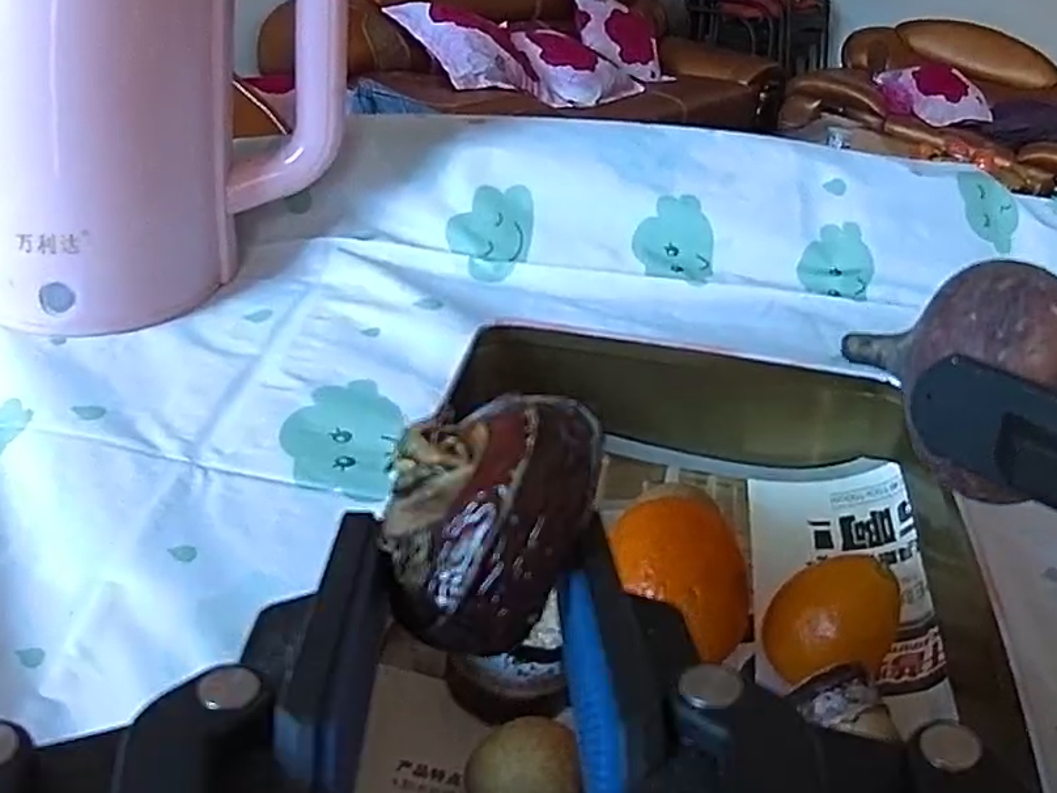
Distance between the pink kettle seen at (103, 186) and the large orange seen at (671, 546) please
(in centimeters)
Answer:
26.9 centimeters
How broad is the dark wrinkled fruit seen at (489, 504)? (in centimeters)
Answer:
2.7 centimeters
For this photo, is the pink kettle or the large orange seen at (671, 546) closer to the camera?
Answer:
The large orange
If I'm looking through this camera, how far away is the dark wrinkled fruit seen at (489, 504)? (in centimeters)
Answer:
10.3 centimeters
